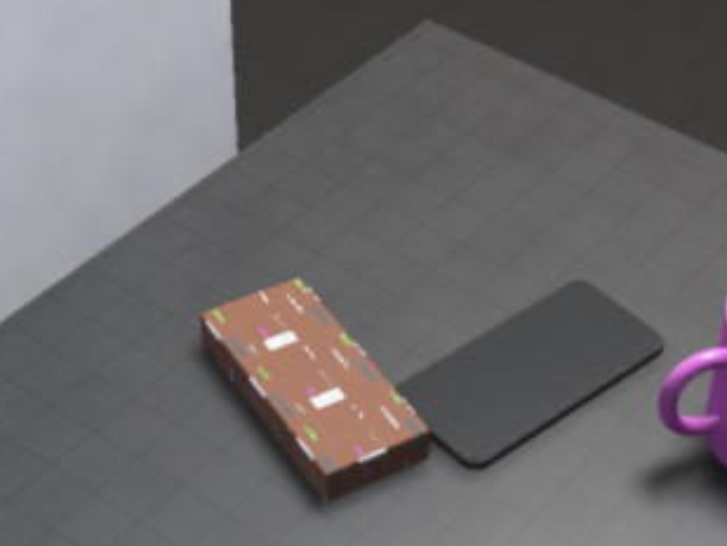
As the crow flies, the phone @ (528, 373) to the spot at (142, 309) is 0.222 m.
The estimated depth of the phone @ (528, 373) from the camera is 0.967 m.
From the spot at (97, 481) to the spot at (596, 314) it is 0.294 m.
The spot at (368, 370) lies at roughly 0.947 m from the camera.
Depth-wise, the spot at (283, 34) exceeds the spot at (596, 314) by 1.794 m.
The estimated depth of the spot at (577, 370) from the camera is 0.969 m.
